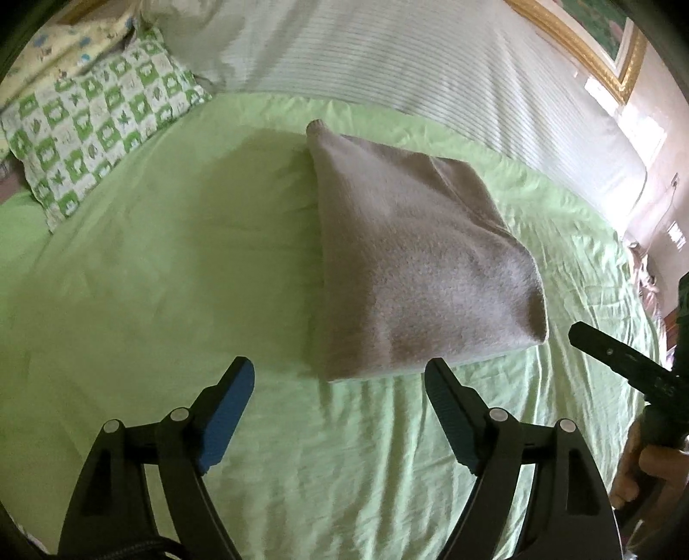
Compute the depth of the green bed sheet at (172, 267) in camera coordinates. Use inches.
9.2 inches.

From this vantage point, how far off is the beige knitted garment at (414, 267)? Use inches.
Maybe 8.3 inches.

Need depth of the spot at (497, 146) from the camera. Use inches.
About 17.8 inches.

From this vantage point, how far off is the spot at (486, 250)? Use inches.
9.3 inches or so.

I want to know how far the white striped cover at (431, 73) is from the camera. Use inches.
About 13.4 inches from the camera.

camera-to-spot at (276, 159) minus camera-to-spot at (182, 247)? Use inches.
About 3.4 inches further away.

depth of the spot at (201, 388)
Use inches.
I'd estimate 7.3 inches.

